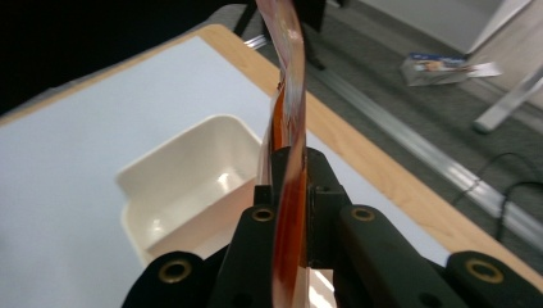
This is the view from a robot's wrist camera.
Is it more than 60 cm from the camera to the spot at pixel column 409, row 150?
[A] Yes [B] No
[A]

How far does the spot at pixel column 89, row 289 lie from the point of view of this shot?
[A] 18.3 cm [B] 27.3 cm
[B]

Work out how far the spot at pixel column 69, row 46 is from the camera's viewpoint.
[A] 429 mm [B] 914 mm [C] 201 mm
[B]

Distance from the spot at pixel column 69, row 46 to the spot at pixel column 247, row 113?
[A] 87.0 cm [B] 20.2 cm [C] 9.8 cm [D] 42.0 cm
[A]

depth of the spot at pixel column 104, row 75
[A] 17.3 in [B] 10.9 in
[A]

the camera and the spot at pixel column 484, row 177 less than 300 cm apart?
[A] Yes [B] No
[A]

